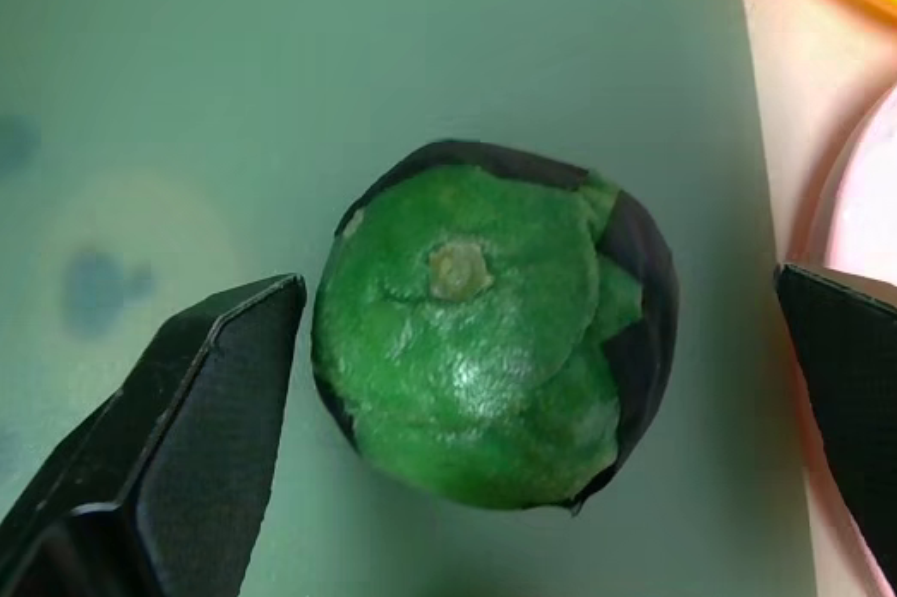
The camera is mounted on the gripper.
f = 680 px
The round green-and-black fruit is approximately 0.05 metres in width.
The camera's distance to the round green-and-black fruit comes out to 0.09 metres.
